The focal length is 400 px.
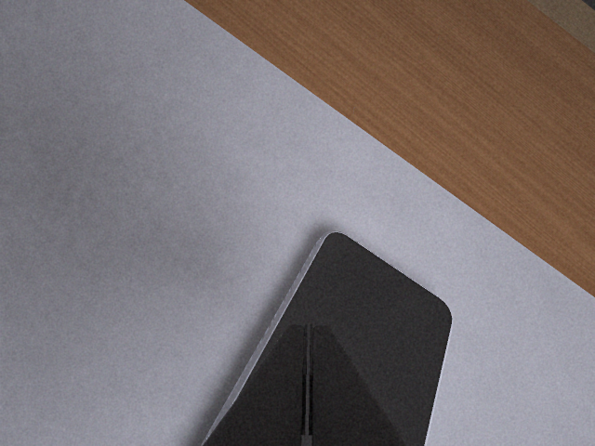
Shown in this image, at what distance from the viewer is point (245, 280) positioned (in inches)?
6.88

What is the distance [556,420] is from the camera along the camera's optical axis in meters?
0.199

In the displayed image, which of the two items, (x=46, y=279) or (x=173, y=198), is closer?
(x=46, y=279)

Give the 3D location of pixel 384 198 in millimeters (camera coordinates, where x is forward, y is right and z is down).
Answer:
(234, 50, -14)

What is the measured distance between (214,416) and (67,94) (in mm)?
158

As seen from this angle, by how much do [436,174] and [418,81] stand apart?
9.6 centimetres

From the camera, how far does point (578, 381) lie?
0.714 feet

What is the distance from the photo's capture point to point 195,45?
241 mm

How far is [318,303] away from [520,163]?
232mm

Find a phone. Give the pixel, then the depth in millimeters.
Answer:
[370, 330], 176 millimeters

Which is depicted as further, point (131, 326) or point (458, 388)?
point (458, 388)

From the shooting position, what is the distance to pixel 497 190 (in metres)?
0.283

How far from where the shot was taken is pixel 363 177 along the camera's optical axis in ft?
0.776

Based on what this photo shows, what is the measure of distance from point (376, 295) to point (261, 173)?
3.29 inches

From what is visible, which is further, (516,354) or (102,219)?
(516,354)

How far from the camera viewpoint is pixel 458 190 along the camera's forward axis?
0.267 m

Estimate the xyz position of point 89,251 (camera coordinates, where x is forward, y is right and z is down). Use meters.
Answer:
(0.156, -0.080, 0.011)

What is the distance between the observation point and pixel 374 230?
218 millimetres
